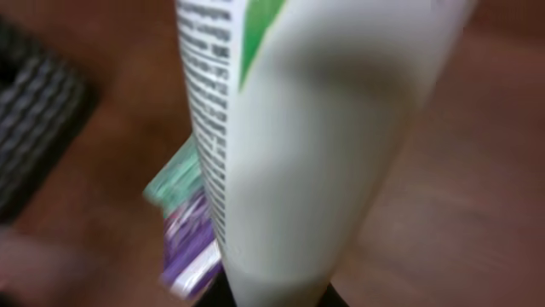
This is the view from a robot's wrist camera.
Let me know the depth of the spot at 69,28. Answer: 68.1 centimeters
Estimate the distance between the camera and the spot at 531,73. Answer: 35.8 centimeters
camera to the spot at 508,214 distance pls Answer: 32.0 centimeters
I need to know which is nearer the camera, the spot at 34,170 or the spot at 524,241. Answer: The spot at 524,241
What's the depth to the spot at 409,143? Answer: 37.5 centimeters
